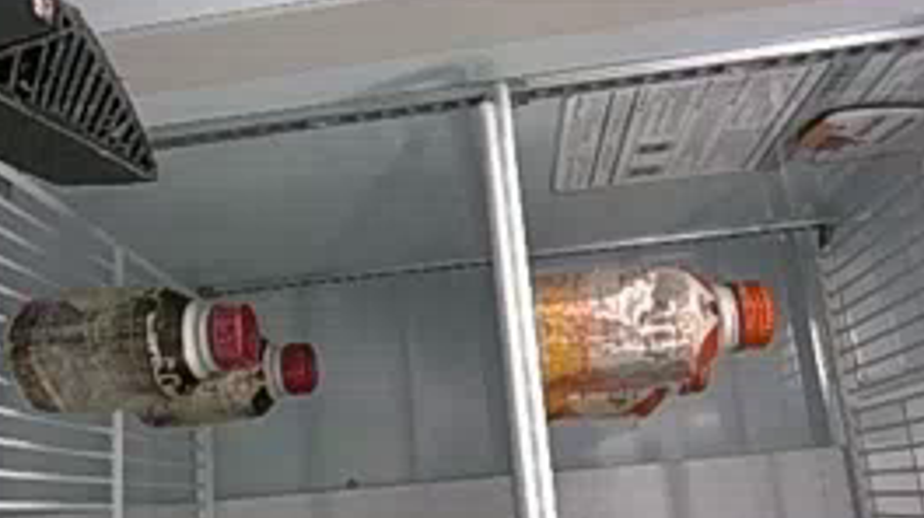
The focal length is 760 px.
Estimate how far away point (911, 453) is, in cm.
54.5
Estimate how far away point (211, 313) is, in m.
0.418
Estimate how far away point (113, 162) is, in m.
0.168
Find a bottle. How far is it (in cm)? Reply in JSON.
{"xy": [113, 348], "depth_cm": 40.3}
